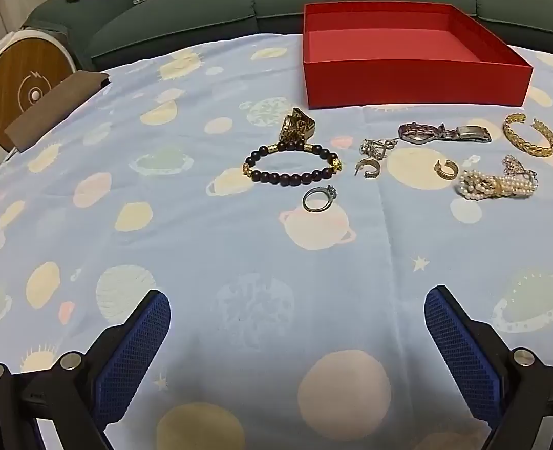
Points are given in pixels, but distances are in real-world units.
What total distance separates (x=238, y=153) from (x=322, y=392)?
0.20m

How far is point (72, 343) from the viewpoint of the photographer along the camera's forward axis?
0.580 ft

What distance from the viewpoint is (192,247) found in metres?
0.21

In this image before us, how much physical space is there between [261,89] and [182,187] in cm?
15.7

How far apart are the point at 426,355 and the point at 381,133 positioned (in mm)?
185

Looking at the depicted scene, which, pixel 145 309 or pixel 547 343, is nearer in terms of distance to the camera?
pixel 145 309

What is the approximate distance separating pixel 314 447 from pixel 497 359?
0.10 metres

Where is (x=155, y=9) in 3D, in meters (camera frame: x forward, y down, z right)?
(0.906, -0.773, -0.461)

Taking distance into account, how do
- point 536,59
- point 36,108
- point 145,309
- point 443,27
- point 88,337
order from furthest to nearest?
1. point 36,108
2. point 443,27
3. point 536,59
4. point 88,337
5. point 145,309

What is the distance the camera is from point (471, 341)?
0.07 m

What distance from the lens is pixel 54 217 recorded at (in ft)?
0.86

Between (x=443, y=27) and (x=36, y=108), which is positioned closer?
(x=443, y=27)

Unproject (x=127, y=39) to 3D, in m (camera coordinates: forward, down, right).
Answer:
(0.924, -0.662, -0.560)

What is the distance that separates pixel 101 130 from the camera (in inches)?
13.74

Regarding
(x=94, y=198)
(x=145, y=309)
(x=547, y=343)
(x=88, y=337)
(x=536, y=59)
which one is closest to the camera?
(x=145, y=309)

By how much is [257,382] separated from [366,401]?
0.06 metres

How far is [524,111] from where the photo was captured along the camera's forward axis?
9.57 inches

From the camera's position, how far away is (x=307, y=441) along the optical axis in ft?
0.42

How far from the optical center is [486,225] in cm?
18.0

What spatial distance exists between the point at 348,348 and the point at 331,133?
182 mm

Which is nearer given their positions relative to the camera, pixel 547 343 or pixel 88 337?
pixel 547 343

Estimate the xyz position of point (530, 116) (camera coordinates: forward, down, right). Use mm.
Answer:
(238, -110, 264)

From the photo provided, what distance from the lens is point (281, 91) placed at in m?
0.32
